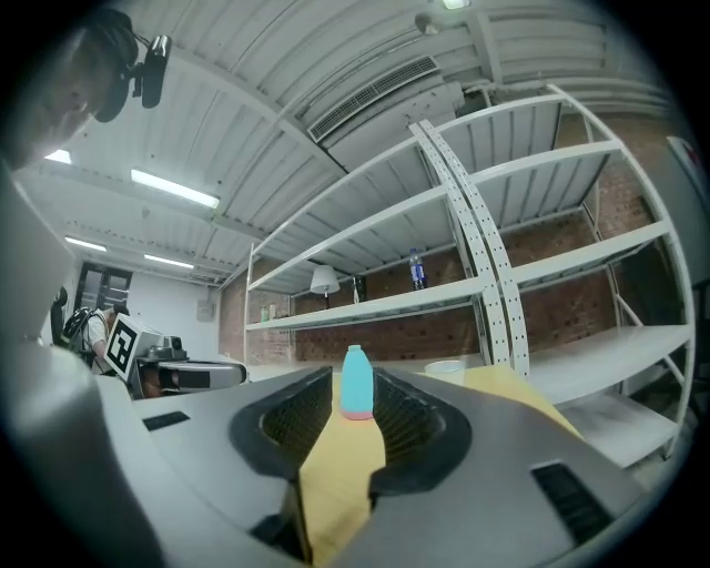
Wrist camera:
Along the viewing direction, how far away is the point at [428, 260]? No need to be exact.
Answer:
The point at [428, 260] sits about 122 cm away.
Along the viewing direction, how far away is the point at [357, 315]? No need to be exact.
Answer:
The point at [357, 315] sits about 78 cm away.
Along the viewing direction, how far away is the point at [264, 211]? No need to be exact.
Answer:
The point at [264, 211] sits about 244 cm away.
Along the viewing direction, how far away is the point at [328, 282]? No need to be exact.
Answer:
The point at [328, 282] sits about 113 cm away.
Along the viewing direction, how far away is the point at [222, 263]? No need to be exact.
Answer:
The point at [222, 263] sits about 377 cm away.
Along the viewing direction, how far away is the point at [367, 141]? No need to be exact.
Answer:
The point at [367, 141] sits about 130 cm away.
